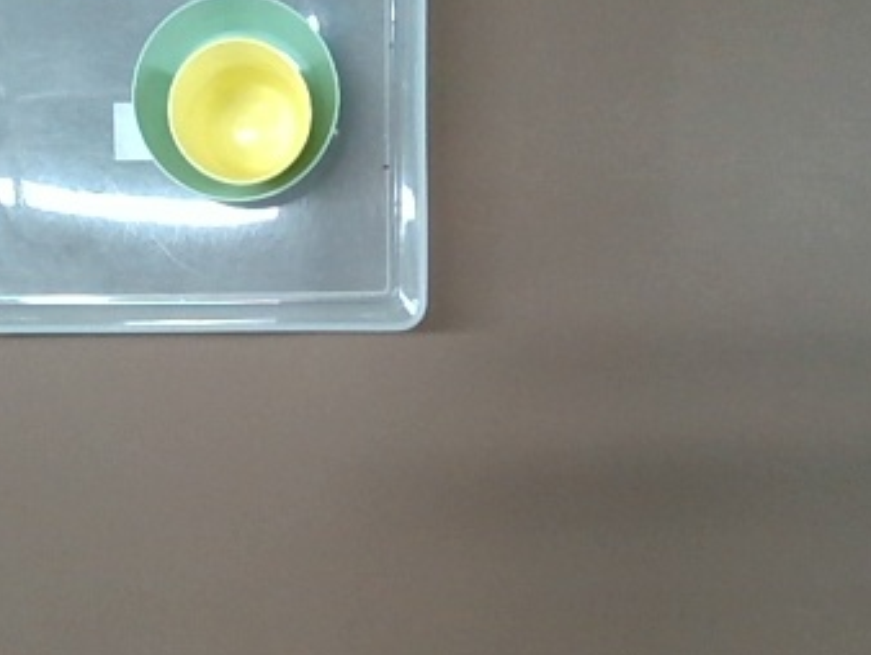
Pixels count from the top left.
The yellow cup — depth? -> Roughly 58.9 centimetres from the viewpoint.
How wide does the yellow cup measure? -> I'd say 8.2 centimetres.
